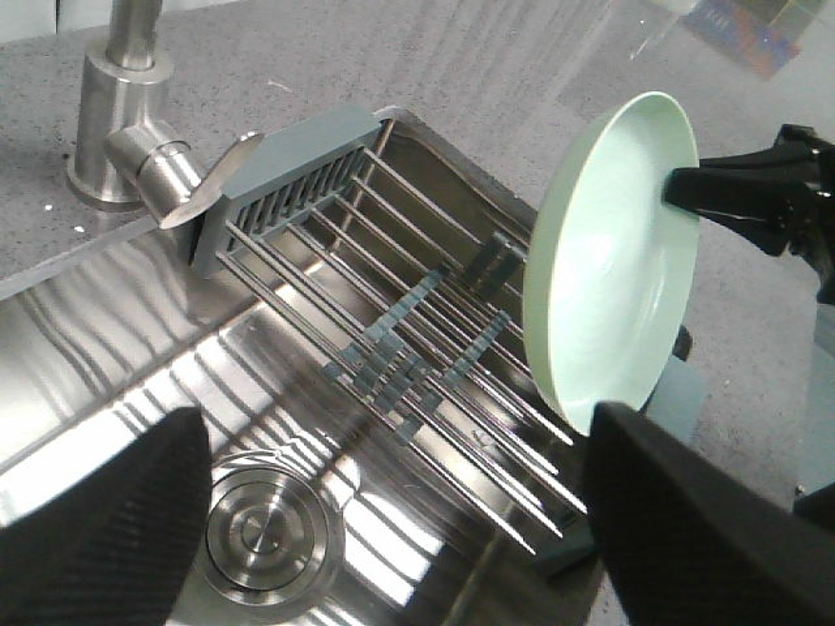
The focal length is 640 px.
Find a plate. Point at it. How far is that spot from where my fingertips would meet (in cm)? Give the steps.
Where the fingertips would meet: at (400, 445), depth: about 12.0 cm
Plate: at (609, 268), depth: about 38.6 cm
Forward = object depth - fingertip depth = 38.6 - 12.0 = 26.6 cm
Right of the fingertips: about 12.6 cm
Down from the fingertips: about -4.0 cm
Total distance = sqrt(forward^2 + right^2 + down^2) = sqrt(26.6^2 + 12.6^2 + (-4.0)^2) = 29.7 cm
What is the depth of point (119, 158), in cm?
36.4
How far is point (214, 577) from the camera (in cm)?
48.6
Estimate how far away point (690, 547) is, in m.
0.082
